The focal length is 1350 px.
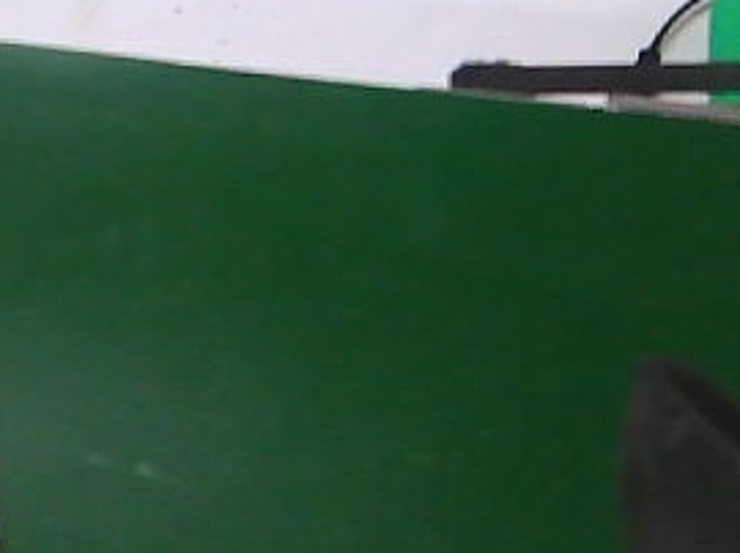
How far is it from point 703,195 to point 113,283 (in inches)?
5.78

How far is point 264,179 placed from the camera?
0.337 meters

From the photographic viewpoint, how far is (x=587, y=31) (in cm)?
43.3

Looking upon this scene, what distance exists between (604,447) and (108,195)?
0.133 meters

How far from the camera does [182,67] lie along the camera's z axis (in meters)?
0.346

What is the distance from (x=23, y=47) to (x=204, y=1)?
9.7cm

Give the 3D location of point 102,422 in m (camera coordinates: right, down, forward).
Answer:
(-0.062, 0.034, 0.315)

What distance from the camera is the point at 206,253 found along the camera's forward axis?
330 millimetres

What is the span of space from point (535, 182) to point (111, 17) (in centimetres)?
16.3

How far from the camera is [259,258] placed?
1.085 feet

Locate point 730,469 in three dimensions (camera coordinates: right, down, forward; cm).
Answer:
(2.4, 1.3, 9.5)

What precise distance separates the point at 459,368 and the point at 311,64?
0.456ft

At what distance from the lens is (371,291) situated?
12.95 inches

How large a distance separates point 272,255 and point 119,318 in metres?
0.040

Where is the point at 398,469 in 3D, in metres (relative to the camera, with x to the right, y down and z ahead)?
(0.006, 0.043, 0.315)

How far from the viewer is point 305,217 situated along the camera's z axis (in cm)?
33.5

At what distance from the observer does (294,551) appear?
0.307m

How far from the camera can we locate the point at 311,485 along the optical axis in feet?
1.026
